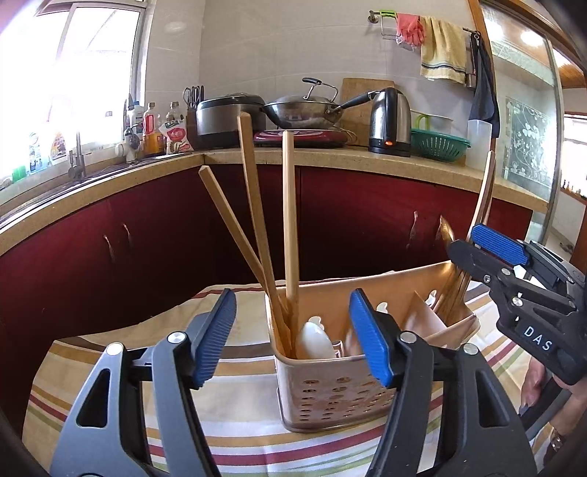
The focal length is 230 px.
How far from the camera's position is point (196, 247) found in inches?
29.73

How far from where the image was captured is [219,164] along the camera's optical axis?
2.318 ft

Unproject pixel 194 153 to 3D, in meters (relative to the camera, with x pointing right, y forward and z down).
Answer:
(-0.379, 0.759, -0.317)

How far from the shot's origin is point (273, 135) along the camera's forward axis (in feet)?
2.379

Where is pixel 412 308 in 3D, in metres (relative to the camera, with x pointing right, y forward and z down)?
(0.106, 0.175, 0.064)

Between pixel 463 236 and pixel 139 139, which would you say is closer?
pixel 463 236

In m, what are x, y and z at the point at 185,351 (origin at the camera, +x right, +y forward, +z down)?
(-0.040, 0.069, 0.043)

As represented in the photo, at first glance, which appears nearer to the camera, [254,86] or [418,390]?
[418,390]

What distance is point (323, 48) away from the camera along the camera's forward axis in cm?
87.0

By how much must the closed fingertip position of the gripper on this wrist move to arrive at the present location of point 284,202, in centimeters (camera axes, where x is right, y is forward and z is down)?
(-0.5, 0.8, -5.6)

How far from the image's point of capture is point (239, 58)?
1.041 metres

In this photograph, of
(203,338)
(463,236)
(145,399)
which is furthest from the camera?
(463,236)

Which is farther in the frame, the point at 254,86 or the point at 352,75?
the point at 254,86

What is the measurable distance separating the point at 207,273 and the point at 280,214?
1.283 ft

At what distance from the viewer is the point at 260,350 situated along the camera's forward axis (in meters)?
0.264

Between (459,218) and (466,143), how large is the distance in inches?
14.85

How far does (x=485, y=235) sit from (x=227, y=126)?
0.881 metres

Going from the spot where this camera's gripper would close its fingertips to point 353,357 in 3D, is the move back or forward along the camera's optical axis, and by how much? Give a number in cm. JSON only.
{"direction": "back", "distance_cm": 3.4}

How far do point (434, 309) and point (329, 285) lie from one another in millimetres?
127

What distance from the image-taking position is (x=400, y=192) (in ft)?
1.730

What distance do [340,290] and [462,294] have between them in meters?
0.133

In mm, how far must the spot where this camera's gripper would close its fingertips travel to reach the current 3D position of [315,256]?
578

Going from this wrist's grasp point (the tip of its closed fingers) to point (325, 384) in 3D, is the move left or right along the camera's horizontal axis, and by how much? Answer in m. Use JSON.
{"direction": "right", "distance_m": 0.019}

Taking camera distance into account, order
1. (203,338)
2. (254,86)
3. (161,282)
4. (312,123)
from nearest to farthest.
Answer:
(203,338) < (161,282) < (312,123) < (254,86)

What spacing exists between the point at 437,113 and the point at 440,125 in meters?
0.220

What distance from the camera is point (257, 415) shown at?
175 mm

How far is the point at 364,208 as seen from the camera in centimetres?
58.4
